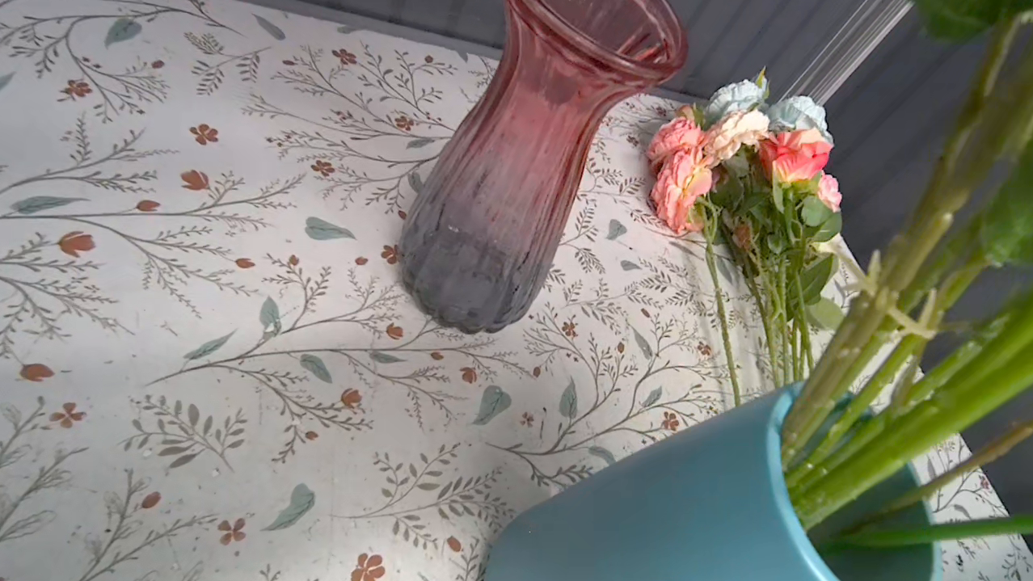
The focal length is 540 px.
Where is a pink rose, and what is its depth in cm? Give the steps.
Location: (791, 152)
Edge pixels: (761, 160), (829, 151)
Span in the image = sqrt((829 - 761)**2 + (160 - 151)**2) = 69 px
Real span ~ 6.6 cm
Distance from the camera = focal length * real span / span in the image = 540 * 6.6 / 69 = 51.7 cm
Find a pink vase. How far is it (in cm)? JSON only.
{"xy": [457, 257], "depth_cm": 32.7}
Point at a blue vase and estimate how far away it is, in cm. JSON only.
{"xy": [657, 580], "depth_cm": 18.4}
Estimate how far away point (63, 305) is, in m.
0.283
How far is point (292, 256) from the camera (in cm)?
35.5
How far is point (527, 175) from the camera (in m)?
0.289
